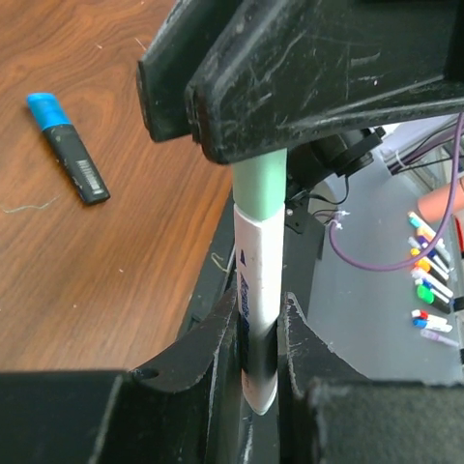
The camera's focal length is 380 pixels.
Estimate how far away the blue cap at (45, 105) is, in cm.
33.7
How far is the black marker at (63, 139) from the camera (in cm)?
32.8
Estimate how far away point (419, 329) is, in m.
0.644
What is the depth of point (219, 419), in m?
0.076
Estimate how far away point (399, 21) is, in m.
0.073
